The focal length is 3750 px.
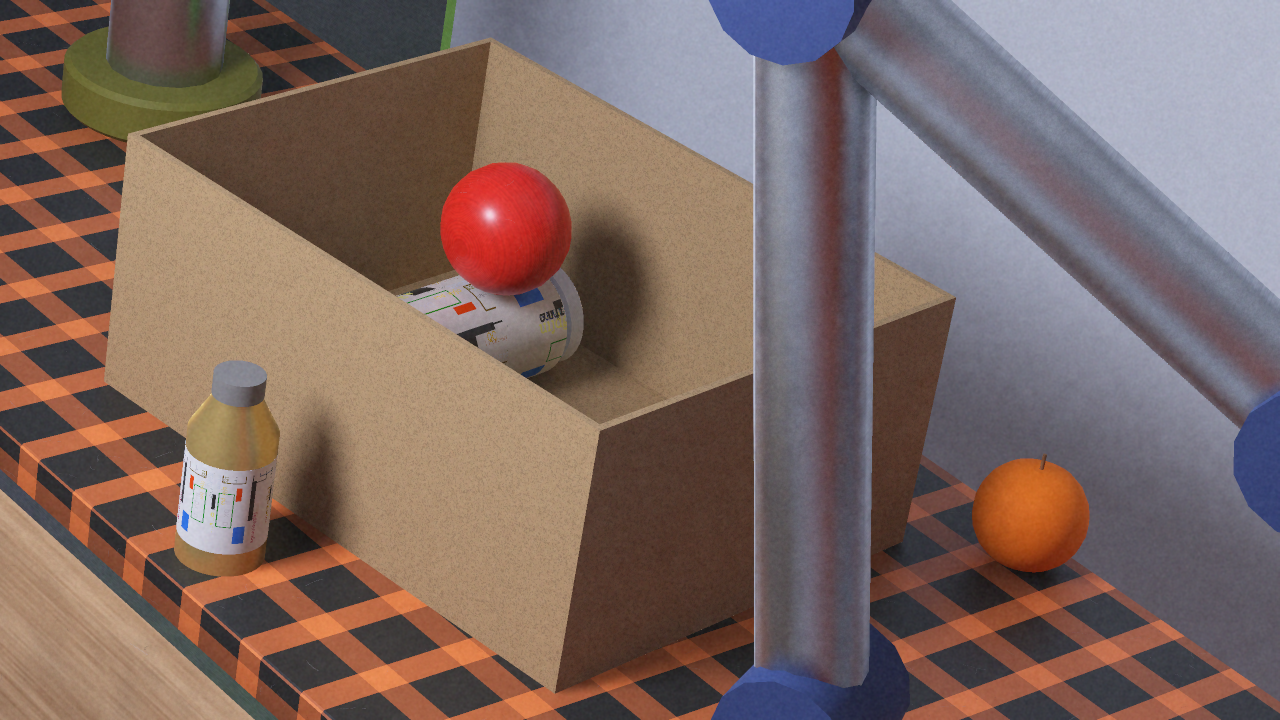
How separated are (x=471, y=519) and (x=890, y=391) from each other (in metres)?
0.27

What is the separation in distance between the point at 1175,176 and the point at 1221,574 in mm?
287

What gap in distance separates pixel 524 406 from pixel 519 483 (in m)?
0.05

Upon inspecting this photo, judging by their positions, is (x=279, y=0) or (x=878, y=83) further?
(x=279, y=0)

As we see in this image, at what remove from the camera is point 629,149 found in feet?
7.74

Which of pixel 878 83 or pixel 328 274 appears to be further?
pixel 328 274

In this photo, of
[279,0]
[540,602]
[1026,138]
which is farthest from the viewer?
[279,0]

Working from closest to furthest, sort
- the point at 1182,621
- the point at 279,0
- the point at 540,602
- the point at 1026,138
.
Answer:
the point at 1026,138
the point at 540,602
the point at 1182,621
the point at 279,0

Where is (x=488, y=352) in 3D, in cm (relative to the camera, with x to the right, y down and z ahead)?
(-9.3, -0.5, 230.6)

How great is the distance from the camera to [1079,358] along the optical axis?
107.48 inches

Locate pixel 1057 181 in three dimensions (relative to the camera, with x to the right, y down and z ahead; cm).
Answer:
(19.2, -8.2, 172.4)

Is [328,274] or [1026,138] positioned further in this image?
[328,274]

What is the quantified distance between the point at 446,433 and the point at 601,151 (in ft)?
1.13

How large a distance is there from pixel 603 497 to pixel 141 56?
0.71 meters

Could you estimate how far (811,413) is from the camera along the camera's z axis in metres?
1.81

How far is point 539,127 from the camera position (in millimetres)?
2411

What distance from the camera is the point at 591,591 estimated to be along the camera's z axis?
2.06 meters

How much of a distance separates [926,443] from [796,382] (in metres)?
1.08

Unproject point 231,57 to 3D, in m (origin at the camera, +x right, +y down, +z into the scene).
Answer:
(-0.290, -0.215, 2.663)

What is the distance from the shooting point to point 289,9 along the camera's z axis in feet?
15.96

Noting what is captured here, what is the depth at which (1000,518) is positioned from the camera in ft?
7.36

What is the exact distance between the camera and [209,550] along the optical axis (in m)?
2.13

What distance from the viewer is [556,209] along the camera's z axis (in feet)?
7.50
